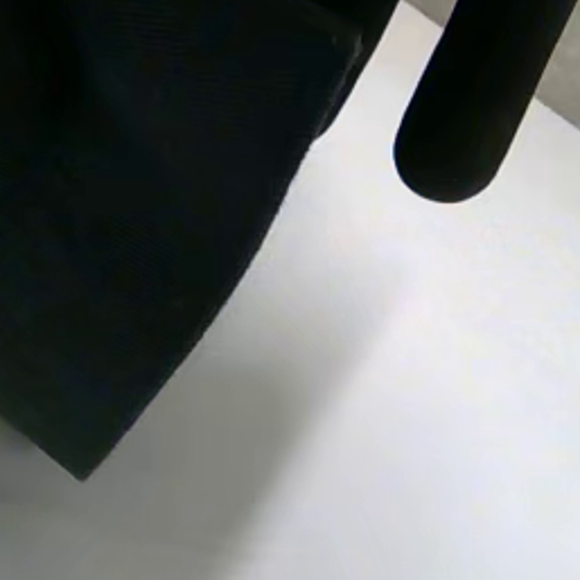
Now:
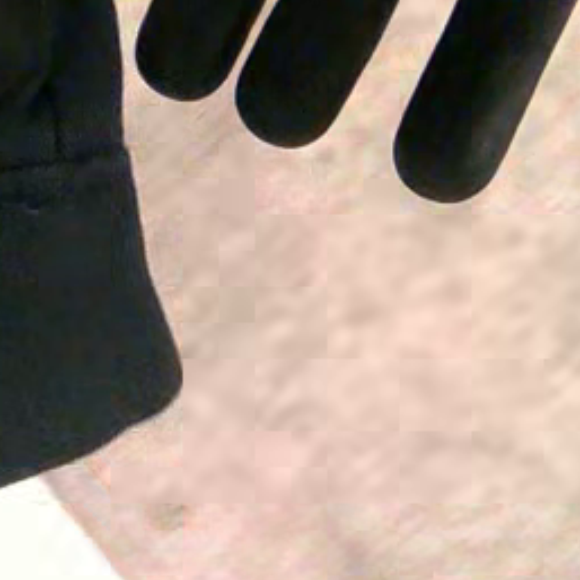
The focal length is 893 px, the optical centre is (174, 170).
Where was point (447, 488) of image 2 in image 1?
out of view
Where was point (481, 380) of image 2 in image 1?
out of view
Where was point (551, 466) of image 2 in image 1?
out of view
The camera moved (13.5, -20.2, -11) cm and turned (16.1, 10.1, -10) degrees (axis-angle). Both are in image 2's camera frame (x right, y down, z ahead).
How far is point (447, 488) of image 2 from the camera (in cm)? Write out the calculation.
Same point in image 1: out of view, so can't triangulate
Depth by eye ≈ 62.1 cm
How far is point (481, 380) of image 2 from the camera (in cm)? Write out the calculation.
Same point in image 1: out of view, so can't triangulate
Depth by eye ≈ 62.2 cm
